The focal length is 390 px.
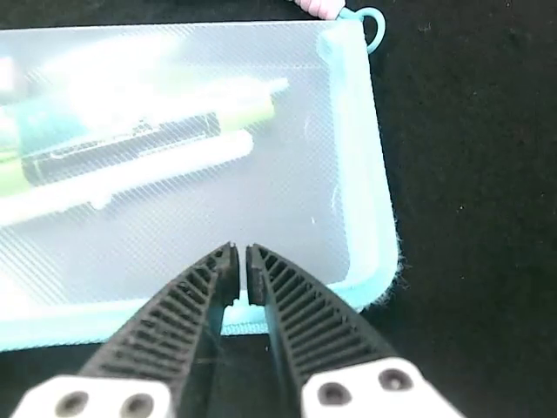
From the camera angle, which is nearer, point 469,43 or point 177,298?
point 177,298

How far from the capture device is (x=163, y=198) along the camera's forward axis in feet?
0.563

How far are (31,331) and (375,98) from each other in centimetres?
18.1

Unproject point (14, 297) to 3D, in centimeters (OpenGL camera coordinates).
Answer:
(-10.5, -3.8, -16.1)

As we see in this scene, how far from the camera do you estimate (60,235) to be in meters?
0.167

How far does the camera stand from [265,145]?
18.6cm

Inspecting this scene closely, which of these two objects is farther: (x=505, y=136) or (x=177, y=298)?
(x=505, y=136)

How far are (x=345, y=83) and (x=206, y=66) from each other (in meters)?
0.068

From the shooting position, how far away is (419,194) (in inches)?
7.10

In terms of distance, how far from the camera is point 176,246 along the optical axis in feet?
0.546

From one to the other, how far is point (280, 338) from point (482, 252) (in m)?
0.120

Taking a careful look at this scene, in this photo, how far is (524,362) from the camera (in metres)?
0.162

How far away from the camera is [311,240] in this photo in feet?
0.574

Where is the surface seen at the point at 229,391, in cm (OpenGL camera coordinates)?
(-1.7, -7.1, -15.1)

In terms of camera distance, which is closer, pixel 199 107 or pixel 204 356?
pixel 204 356

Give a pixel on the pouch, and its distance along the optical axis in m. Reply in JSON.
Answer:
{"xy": [262, 210], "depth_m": 0.178}

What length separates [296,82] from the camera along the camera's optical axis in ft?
0.649

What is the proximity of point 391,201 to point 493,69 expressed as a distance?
0.310 feet
